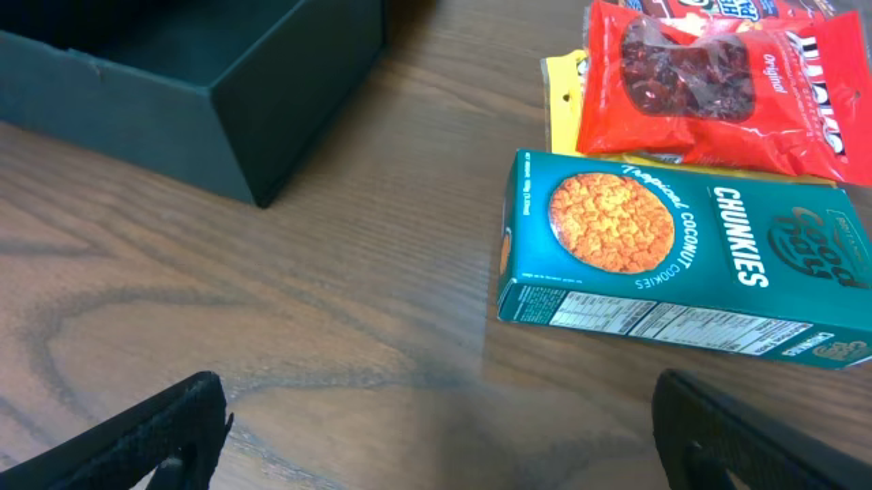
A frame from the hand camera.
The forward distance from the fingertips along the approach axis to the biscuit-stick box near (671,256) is 10 centimetres.
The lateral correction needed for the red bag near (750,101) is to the right.
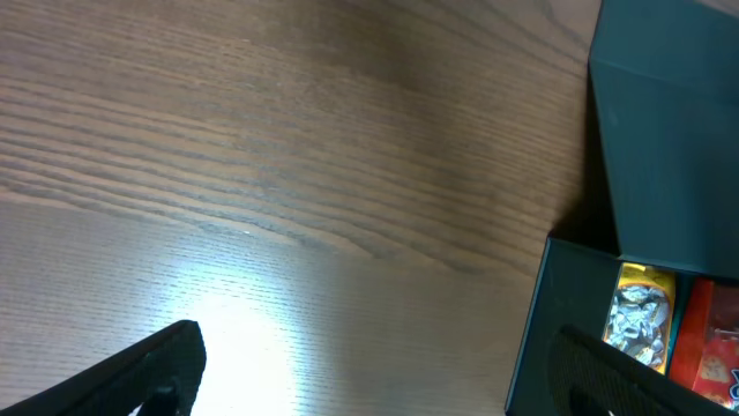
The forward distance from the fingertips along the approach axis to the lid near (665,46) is 31 centimetres.
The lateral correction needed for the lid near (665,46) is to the right.
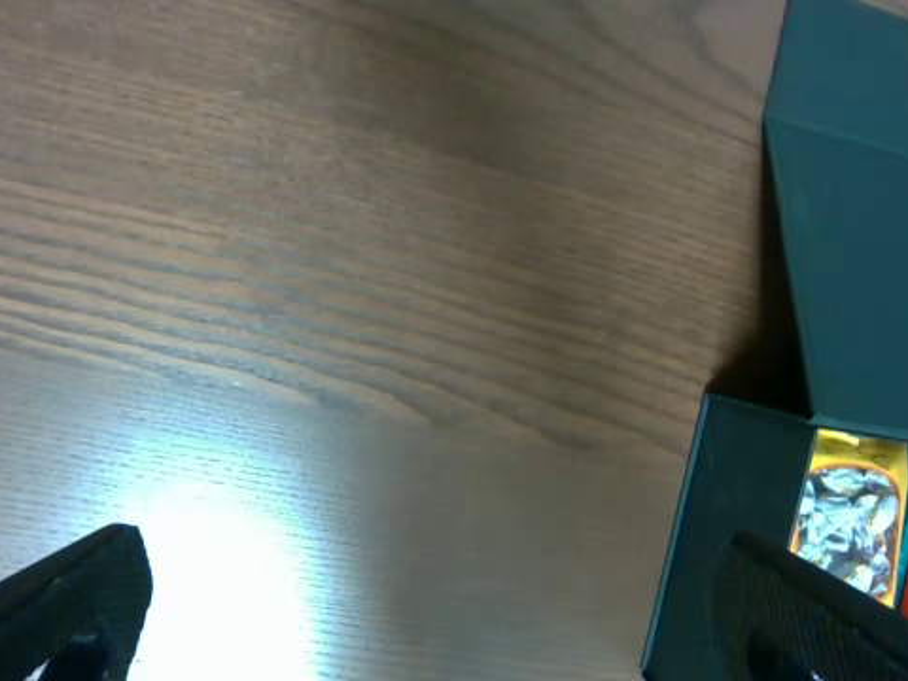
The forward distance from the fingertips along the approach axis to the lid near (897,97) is 33 centimetres.
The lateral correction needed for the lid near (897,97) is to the right.
